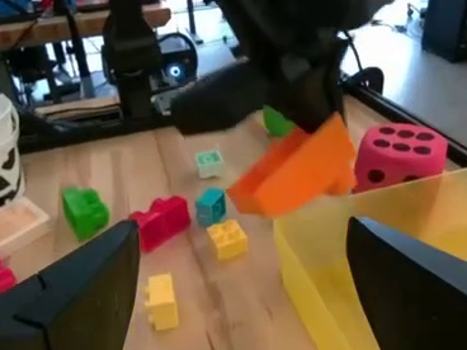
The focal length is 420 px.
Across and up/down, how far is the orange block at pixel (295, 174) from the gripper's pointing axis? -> Right 4.2 cm; down 4.2 cm
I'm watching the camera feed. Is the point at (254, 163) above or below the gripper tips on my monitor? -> Above
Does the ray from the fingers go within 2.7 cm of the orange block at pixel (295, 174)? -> No
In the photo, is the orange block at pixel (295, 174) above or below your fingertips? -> Above
